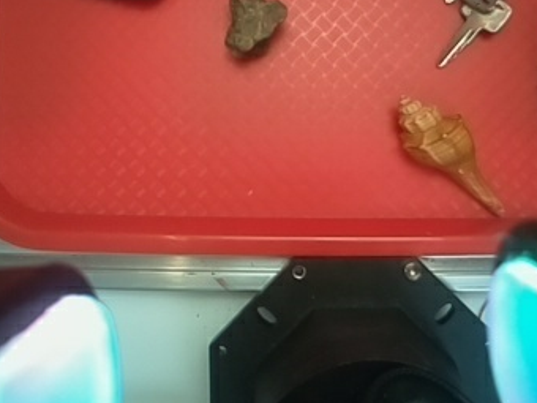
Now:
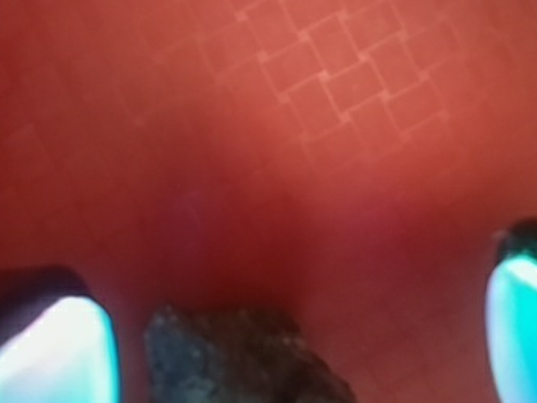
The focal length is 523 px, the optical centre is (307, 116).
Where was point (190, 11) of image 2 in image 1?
out of view
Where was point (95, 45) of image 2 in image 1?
out of view
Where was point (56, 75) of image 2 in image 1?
out of view
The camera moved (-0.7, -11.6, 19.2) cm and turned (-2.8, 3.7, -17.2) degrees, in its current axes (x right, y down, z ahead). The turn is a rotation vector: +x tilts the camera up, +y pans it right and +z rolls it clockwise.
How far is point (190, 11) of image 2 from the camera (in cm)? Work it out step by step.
Match in image 1: out of view, so can't triangulate
Depth by eye ≈ 9.1 cm
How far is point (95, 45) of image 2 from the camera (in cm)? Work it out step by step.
Match in image 1: out of view, so can't triangulate
Depth by eye ≈ 8.9 cm
